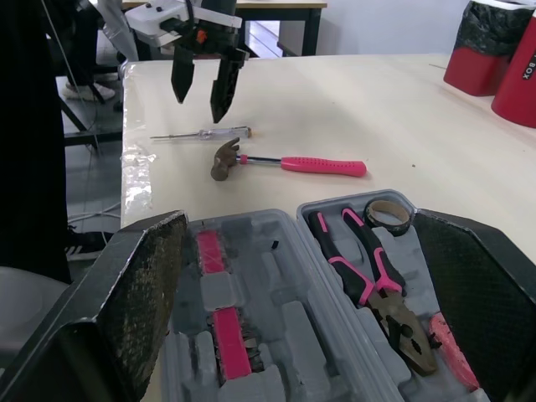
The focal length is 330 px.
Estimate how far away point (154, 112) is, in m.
0.483
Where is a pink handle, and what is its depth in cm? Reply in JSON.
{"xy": [307, 165], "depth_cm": 38.0}
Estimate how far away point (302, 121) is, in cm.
49.4
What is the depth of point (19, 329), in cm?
27.5
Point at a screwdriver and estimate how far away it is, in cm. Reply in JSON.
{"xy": [243, 131], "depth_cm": 44.6}
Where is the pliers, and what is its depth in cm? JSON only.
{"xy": [382, 296], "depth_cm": 24.5}
